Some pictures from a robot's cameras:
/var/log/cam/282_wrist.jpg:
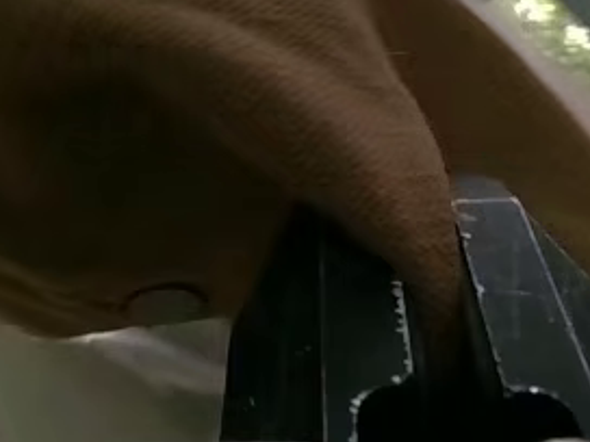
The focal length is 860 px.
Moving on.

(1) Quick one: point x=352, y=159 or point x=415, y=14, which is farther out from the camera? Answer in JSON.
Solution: {"estimate": "point x=415, y=14"}
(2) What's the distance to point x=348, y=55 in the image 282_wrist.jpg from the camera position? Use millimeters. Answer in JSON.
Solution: {"estimate_mm": 84}
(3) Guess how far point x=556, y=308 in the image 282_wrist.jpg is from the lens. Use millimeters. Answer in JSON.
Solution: {"estimate_mm": 70}
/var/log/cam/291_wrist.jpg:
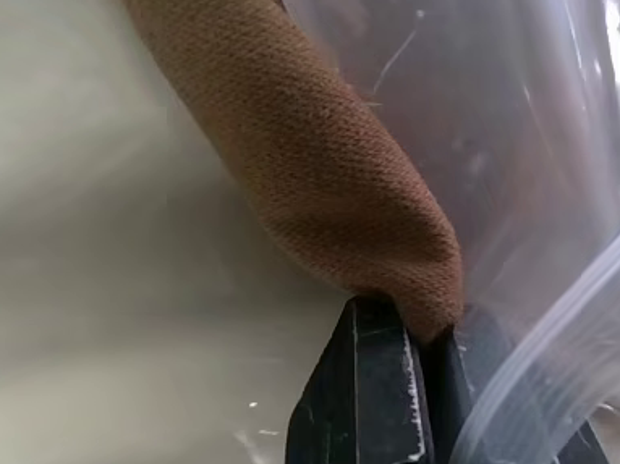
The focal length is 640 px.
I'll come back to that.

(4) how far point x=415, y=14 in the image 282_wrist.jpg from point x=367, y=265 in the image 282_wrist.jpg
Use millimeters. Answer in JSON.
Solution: {"estimate_mm": 55}
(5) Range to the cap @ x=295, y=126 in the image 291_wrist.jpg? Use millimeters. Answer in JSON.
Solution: {"estimate_mm": 81}
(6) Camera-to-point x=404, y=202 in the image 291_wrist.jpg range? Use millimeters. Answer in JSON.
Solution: {"estimate_mm": 79}
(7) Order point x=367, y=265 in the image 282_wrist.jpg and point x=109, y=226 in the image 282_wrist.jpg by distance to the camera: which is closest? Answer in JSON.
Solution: {"estimate": "point x=367, y=265 in the image 282_wrist.jpg"}
